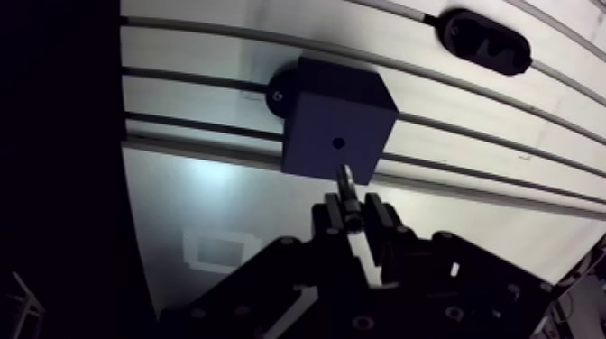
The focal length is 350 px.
Jaw opening for the blue block at (x=338, y=117)? 7.7 centimetres
What's the straight distance from the blue block at (x=338, y=117) over to the black holder at (x=482, y=42)? 13.9 centimetres
